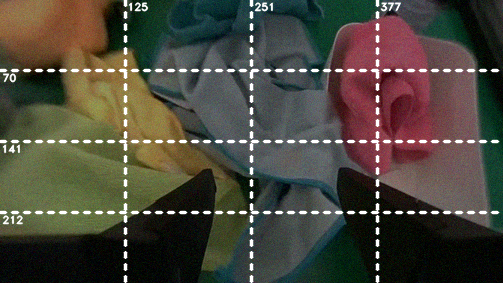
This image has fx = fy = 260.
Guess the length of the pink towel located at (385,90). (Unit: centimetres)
14.9 cm.
